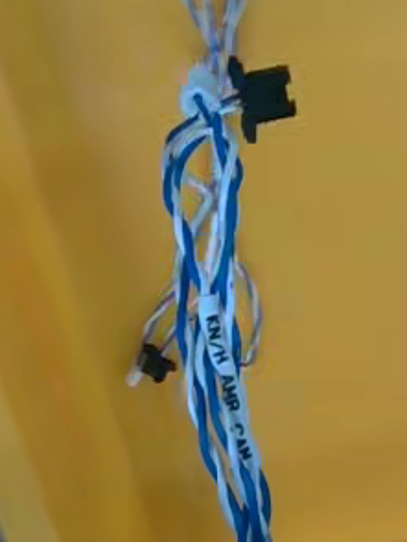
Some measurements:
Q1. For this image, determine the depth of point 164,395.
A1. Approximately 27.3 cm.

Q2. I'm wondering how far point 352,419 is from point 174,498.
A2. Approximately 7.7 cm.

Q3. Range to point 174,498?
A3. Approximately 28.6 cm.

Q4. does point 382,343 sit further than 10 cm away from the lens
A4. Yep.

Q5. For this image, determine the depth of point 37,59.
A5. Approximately 24.3 cm.

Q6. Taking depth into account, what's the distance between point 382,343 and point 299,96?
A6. Approximately 9.2 cm.

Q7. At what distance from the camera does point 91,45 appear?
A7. Approximately 23.9 cm.

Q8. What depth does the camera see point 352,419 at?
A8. Approximately 26.9 cm.

